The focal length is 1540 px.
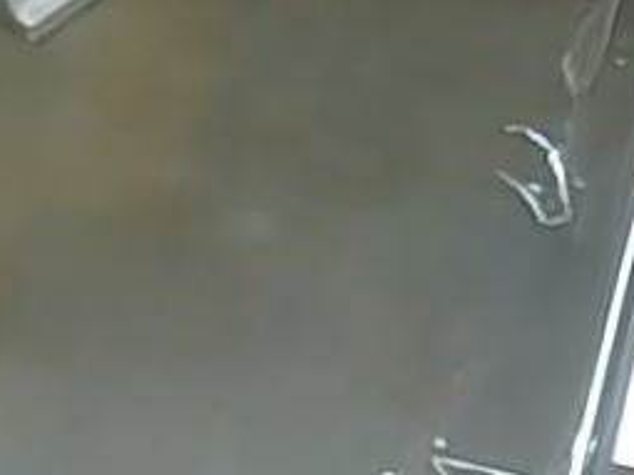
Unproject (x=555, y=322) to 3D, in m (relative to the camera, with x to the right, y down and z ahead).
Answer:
(0.092, 0.033, 0.593)

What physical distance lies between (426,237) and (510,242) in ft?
0.112

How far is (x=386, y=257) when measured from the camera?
2.020 feet

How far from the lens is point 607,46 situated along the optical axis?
647mm

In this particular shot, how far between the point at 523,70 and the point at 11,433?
252 mm

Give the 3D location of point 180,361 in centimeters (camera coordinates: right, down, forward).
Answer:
(-5.1, 4.7, 60.0)

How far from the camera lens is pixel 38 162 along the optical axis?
0.645 metres

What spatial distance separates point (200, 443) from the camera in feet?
1.916

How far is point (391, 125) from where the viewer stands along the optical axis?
25.38 inches

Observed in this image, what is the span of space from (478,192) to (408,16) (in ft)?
0.313

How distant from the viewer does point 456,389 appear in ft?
1.931

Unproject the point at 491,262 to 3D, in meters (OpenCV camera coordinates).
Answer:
(0.069, 0.010, 0.609)

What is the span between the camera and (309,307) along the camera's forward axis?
608 mm

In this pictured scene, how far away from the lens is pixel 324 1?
2.225ft

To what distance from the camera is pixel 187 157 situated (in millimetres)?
644

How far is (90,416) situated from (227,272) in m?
0.077
